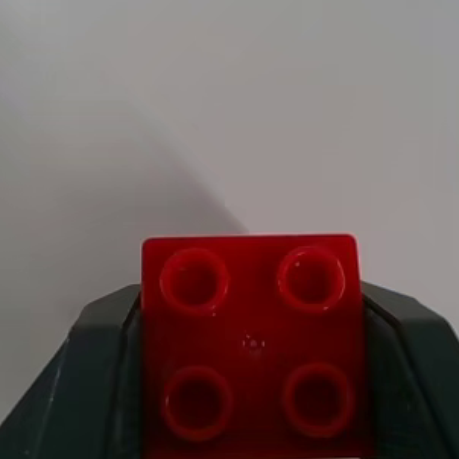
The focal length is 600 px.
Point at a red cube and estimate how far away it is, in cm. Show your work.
Position in the image: (253, 316)
Opposite edges: (144, 350), (364, 345)
Span in pixels = sqrt((364 - 144)^2 + (350 - 345)^2) = 220 px
Physical span ≈ 3.0 cm
Distance from the camera = focal length * physical span / span in pixels = 600 * 3.0 / 220 = 8.2 cm
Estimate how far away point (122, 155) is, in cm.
13.5
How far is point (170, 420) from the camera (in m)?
0.078
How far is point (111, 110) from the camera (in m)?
0.139
